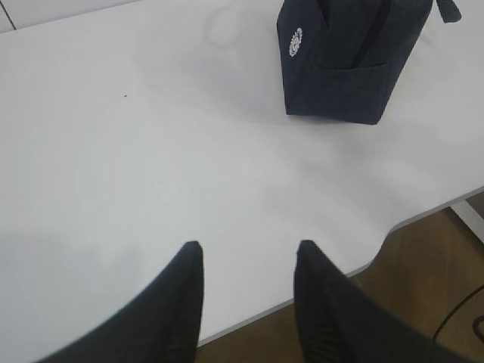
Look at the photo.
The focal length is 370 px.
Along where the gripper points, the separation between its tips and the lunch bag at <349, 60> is 13 in.
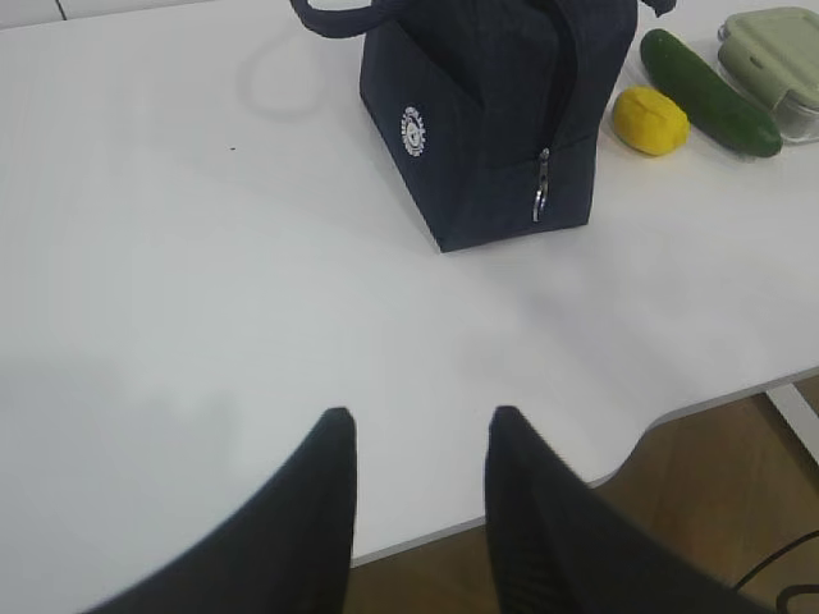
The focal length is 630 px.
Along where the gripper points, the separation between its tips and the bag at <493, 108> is 11 in.
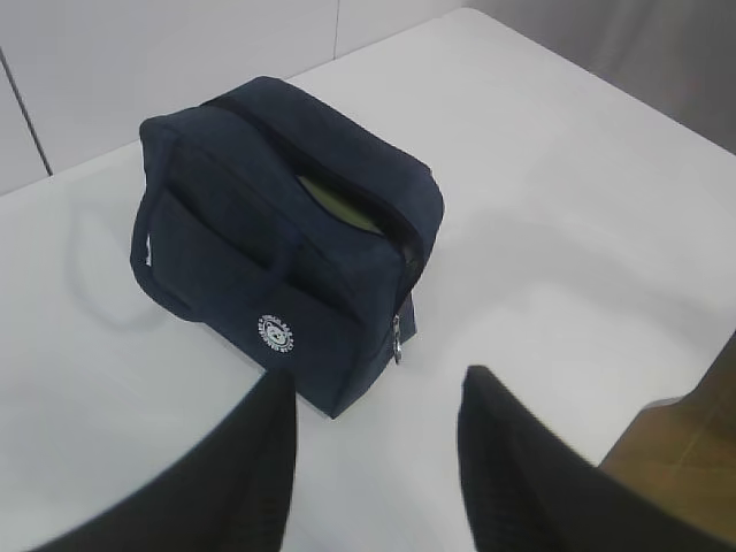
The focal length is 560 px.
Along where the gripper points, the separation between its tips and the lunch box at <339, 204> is 11 in.
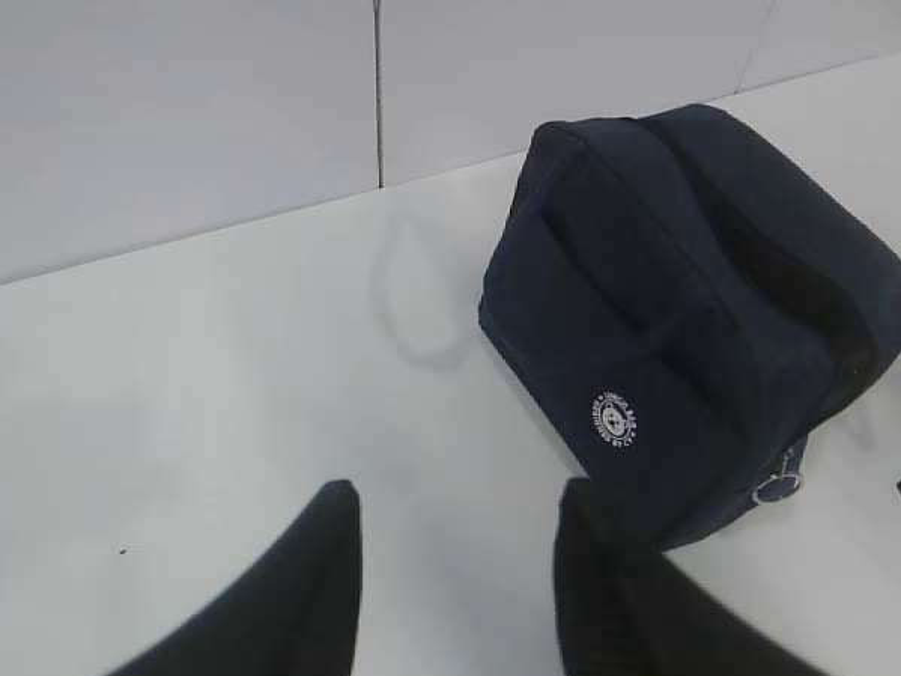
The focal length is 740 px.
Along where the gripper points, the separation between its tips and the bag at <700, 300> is 9 in.
